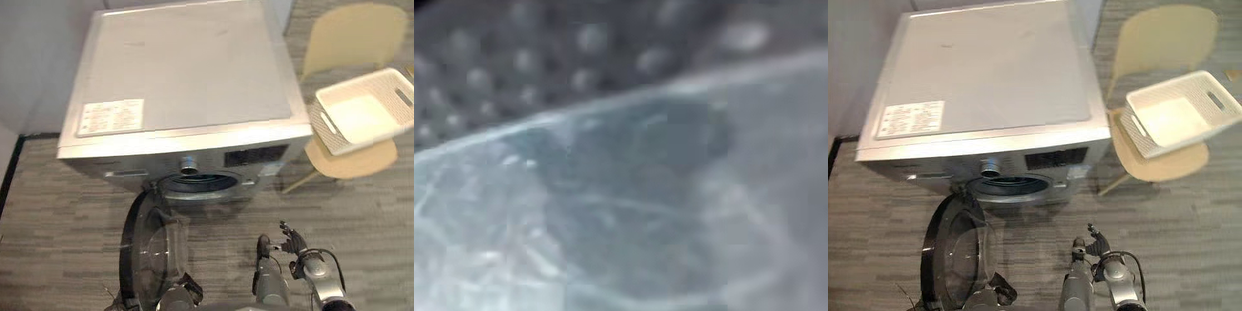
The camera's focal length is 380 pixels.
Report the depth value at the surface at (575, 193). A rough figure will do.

70 mm.

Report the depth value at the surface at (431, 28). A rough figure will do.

49 mm.

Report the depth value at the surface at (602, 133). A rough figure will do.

65 mm.

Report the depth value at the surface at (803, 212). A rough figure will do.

66 mm.

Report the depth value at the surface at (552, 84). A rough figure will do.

56 mm.

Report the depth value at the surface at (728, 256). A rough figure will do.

70 mm.

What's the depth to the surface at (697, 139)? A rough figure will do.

65 mm.

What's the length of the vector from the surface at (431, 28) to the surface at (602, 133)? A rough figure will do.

31 mm.

